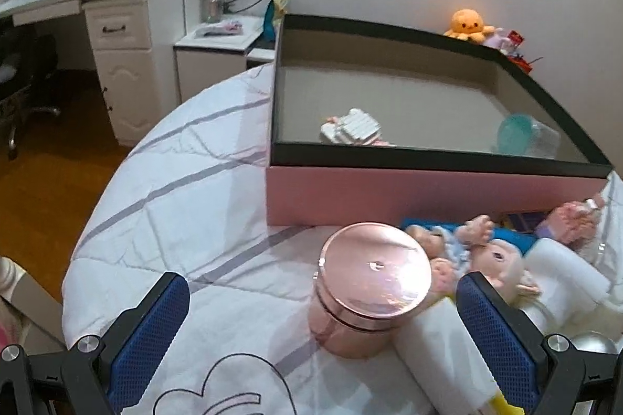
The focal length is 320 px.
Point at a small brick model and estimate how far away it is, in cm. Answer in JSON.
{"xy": [351, 128], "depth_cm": 21.3}
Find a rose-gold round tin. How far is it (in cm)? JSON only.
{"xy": [370, 287], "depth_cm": 11.3}
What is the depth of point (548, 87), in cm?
129.1
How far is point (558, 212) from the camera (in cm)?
17.1
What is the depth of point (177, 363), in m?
0.12
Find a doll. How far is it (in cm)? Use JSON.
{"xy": [500, 256], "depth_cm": 14.7}
